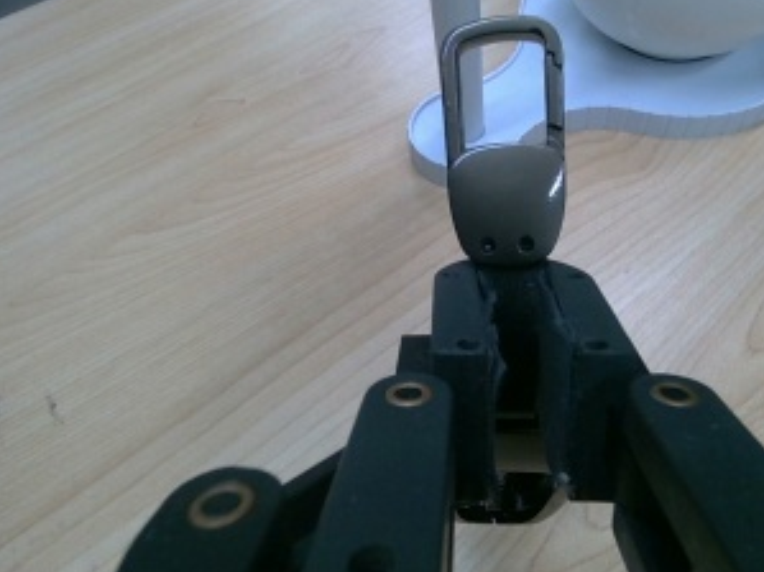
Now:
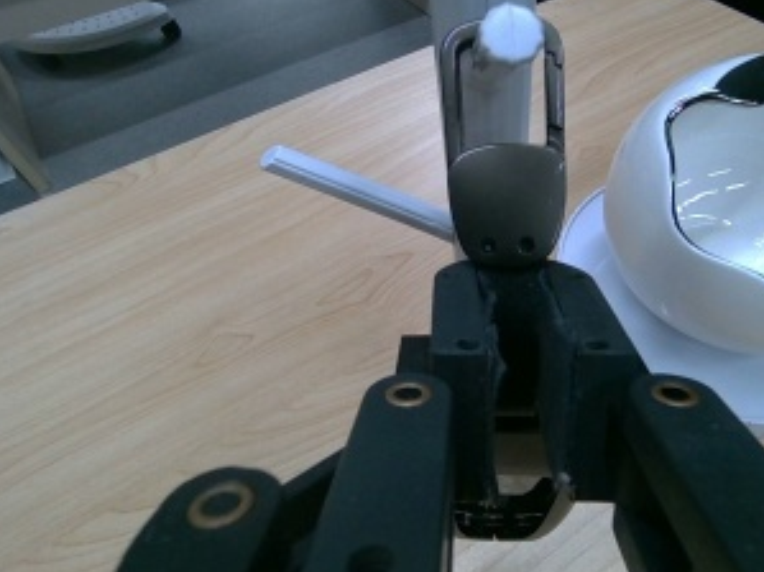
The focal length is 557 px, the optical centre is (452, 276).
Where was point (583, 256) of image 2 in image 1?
[546, 10]
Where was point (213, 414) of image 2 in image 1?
[218, 154]
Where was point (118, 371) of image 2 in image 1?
[125, 130]
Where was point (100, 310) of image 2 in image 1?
[99, 88]
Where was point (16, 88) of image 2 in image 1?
out of view
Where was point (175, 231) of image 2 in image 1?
[159, 23]
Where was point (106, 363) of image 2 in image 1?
[112, 126]
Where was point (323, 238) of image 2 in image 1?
[302, 19]
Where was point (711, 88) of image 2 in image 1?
out of view
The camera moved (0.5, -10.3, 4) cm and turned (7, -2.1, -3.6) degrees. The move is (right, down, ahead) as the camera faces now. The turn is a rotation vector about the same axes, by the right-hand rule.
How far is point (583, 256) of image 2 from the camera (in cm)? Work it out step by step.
Same point in image 1: (546, 10)
Lens distortion: small
With the camera's turn undone = (546, 10) rotated by (-7, 2.1, 3.6) degrees = (576, 94)
Disparity in y = 94 − 256 = -162 px
Pixels from centre = 94 − 276 = -182 px
Depth = (focal length × move down − pixels from centre × move ahead) ÷ disparity = (557 × (-10.3) − (-182) × 4) ÷ (-162) = (-5737.1 − (-728)) ÷ (-162) = -5009.1 ÷ (-162) = 30.9 cm
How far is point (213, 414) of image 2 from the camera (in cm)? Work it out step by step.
Same point in image 1: (218, 154)
Lens distortion: small
With the camera's turn undone = (218, 154) rotated by (-7, 2.1, 3.6) degrees = (252, 212)
Disparity in y = 212 − 414 = -202 px
Pixels from centre = 212 − 276 = -64 px
Depth = (focal length × move down − pixels from centre × move ahead) ÷ disparity = (557 × (-10.3) − (-64) × 4) ÷ (-202) = (-5737.1 − (-256)) ÷ (-202) = -5481.1 ÷ (-202) = 27.1 cm
